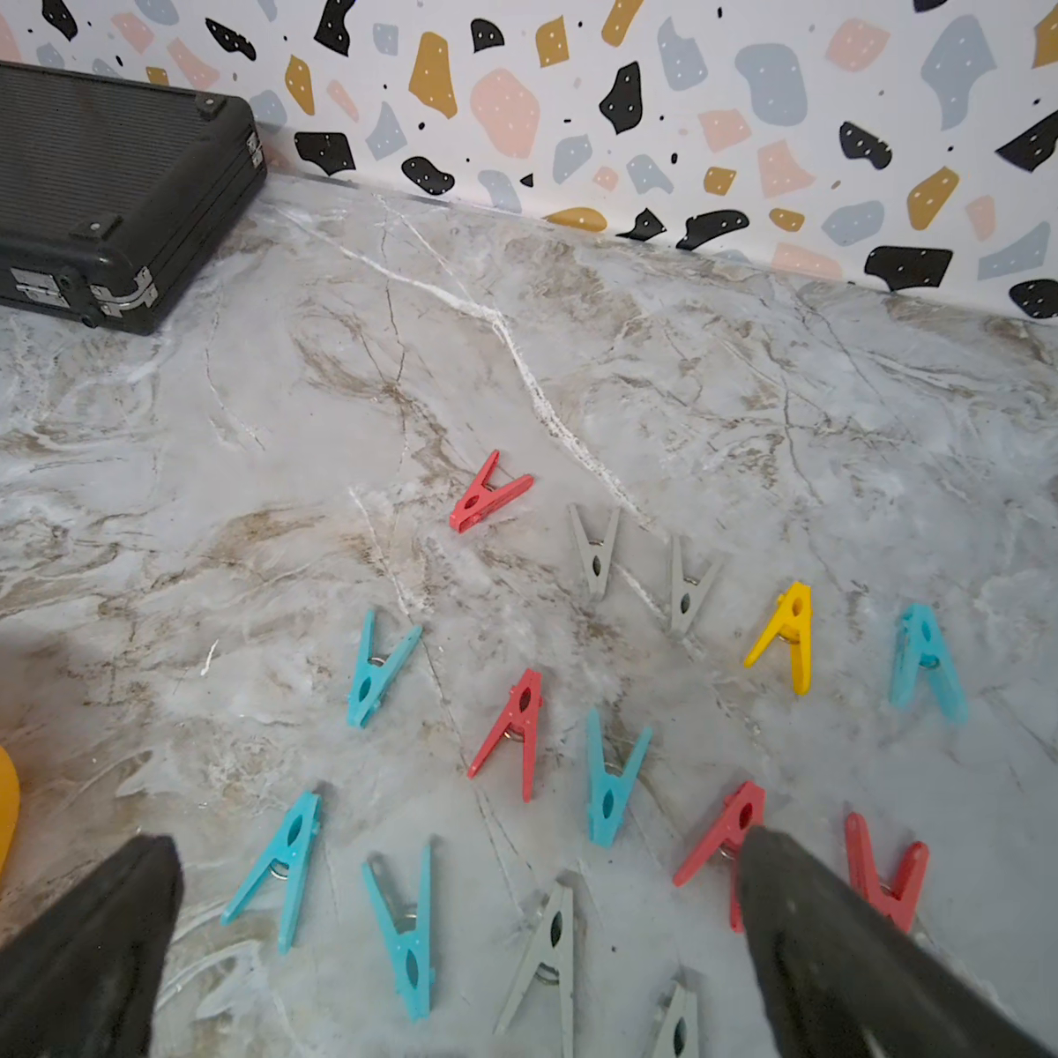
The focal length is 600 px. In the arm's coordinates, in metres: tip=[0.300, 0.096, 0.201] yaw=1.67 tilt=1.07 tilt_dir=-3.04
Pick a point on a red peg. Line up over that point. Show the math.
Red peg: at (724, 839)
Where the gripper would land: (468, 927)
Offset right in the image ≈ 0.111 m
Offset up in the image ≈ 0.030 m
Image right, in the arm's axes = (cos(yaw), sin(yaw)) = (cos(1.67), sin(1.67)) = (-0.099, 0.995)
Image up, in the arm's axes = (-sin(yaw), cos(yaw)) = (-0.995, -0.099)
Move = offset right × image right + offset up × image up = 0.111 × (-0.099, 0.995) + 0.030 × (-0.995, -0.099) = (-0.041, 0.107) m
Target = tip + move = (0.300, 0.096) + (-0.041, 0.107) = (0.259, 0.203) m
Length of the move = √((-0.041)² + 0.107²) = 0.115 m
Lined up before moving (within 0.02 m)? 0.115 ≥ 0.02, so no
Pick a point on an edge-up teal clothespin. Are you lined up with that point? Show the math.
Edge-up teal clothespin: at (406, 945)
Where the gripper would land: (468, 927)
Offset right in the image ≈ -0.025 m
Offset up in the image ≈ -0.007 m
Image right, in the arm's axes = (cos(yaw), sin(yaw)) = (cos(1.67), sin(1.67)) = (-0.099, 0.995)
Image up, in the arm's axes = (-sin(yaw), cos(yaw)) = (-0.995, -0.099)
Move = offset right × image right + offset up × image up = -0.025 × (-0.099, 0.995) + (-0.007) × (-0.995, -0.099) = (0.009, -0.024) m
Target = tip + move = (0.300, 0.096) + (0.009, -0.024) = (0.309, 0.072) m
Length of the move = √(0.009² + (-0.024)²) = 0.026 m
Lined up (within 0.02 m)? 0.026 ≥ 0.02, so no
